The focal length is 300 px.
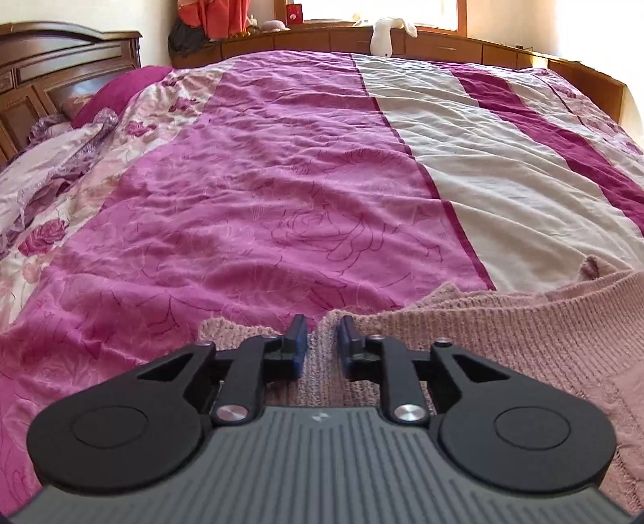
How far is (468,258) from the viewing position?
0.703 ft

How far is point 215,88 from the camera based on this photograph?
75.2 cm

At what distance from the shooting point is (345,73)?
2.466 feet

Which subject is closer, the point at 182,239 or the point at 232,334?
the point at 232,334

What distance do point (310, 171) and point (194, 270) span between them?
0.190 meters

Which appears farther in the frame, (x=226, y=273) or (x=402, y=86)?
(x=402, y=86)

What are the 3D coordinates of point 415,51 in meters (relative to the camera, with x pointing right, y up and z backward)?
(0.656, 1.408, -1.693)

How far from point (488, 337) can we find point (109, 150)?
0.728 metres

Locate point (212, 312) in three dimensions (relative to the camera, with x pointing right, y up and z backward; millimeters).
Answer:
(-69, -37, -179)

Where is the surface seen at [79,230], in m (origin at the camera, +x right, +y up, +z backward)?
(-0.303, 0.029, -0.287)

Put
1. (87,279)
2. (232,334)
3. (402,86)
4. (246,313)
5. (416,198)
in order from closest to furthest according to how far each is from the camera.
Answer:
(232,334) < (246,313) < (87,279) < (416,198) < (402,86)

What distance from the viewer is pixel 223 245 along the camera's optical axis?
232mm

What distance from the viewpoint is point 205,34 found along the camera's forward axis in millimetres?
1615

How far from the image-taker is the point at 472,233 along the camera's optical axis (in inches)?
9.31

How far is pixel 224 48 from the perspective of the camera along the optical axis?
1.698 meters

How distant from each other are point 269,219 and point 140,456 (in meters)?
0.244

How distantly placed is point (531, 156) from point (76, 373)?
1.846 feet

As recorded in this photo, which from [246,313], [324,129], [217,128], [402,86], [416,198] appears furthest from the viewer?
[402,86]

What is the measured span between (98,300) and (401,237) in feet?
0.808

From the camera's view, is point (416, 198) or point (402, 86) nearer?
point (416, 198)

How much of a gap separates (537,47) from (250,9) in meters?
2.567

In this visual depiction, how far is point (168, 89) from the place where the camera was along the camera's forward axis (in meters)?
0.762

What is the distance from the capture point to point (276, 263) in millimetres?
213
